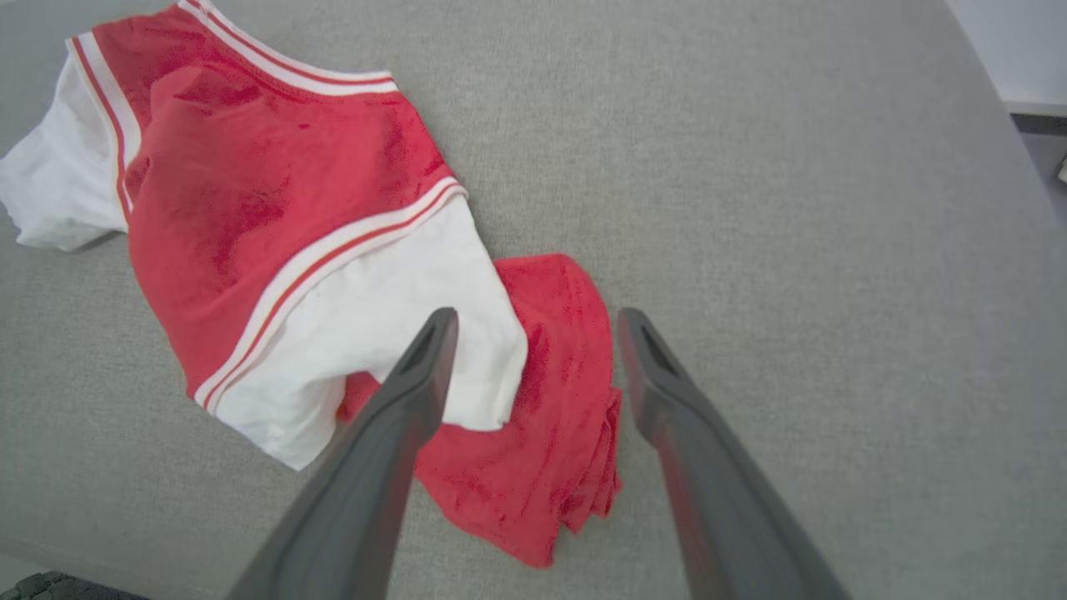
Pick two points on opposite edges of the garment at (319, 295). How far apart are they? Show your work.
Physical span ~ 15.5 cm
Opposite edges: (211, 415), (444, 160)
Span in the image = sqrt((444 - 211)**2 + (415 - 160)**2) = 345 px
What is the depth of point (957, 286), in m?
0.188
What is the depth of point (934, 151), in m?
0.224
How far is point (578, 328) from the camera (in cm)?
17.8
